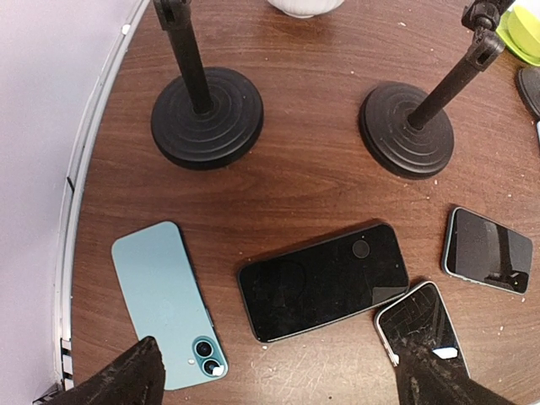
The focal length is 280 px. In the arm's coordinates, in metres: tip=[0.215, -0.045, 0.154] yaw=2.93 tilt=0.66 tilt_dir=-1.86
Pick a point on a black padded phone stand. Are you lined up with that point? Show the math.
Black padded phone stand: at (207, 114)
Going straight down, the gripper lands at: (269, 312)
Error right in the image ≈ -0.061 m
Error up in the image ≈ 0.174 m
Image right, in the arm's axes = (cos(yaw), sin(yaw)) = (cos(2.93), sin(2.93)) = (-0.978, 0.210)
Image up, in the arm's axes = (-sin(yaw), cos(yaw)) = (-0.210, -0.978)
Move = error right × image right + error up × image up = -0.061 × (-0.978, 0.210) + 0.174 × (-0.210, -0.978) = (0.023, -0.183) m
New position = tip + move = (0.215, -0.045) + (0.023, -0.183) = (0.238, -0.228) m
Length of the move = √(0.023² + (-0.183)²) = 0.184 m
Lined up (within 0.02 m)? 0.184 ≥ 0.02, so no
